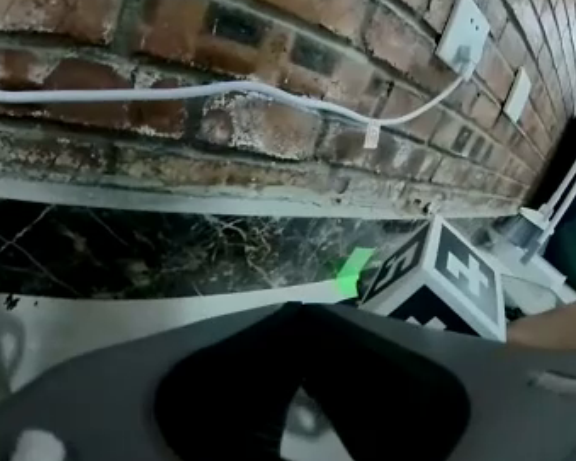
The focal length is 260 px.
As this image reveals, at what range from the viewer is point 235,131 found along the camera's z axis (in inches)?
7.96

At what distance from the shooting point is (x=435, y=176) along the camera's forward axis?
1.246 feet

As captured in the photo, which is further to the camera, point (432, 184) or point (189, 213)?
point (432, 184)

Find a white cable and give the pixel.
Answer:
(92, 96)

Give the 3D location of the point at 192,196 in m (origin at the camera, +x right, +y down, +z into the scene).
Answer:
(-0.088, -0.030, 0.229)

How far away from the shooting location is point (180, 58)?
14.7cm

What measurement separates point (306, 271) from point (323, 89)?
24.0 cm

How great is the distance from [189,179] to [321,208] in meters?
0.16

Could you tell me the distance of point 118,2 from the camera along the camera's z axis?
0.346 ft

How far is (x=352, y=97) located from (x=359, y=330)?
0.22 metres

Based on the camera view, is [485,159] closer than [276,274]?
No

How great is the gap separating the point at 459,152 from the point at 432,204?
0.11 m

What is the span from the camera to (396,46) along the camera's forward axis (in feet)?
0.66

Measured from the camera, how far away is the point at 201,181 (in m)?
0.22

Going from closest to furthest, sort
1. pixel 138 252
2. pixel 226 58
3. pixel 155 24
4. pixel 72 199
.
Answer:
pixel 155 24
pixel 226 58
pixel 72 199
pixel 138 252

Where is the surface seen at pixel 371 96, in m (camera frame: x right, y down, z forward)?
(0.086, -0.135, 0.230)

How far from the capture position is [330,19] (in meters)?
0.16

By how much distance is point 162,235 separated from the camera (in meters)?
0.23
